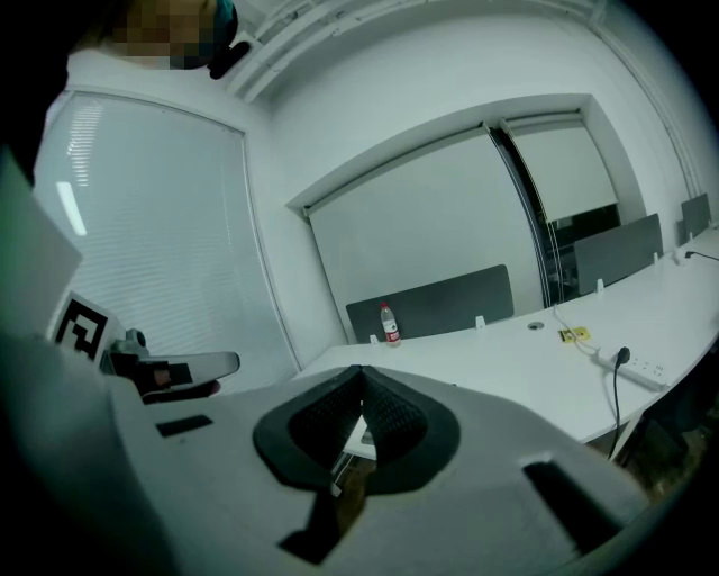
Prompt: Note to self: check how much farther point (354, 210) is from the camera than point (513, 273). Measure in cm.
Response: roughly 34.8 cm

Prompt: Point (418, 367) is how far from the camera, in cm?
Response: roughly 57.2 cm

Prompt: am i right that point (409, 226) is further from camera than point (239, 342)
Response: yes

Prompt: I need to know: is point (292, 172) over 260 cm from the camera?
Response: no

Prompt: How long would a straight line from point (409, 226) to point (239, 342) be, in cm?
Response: roughly 105.0 cm

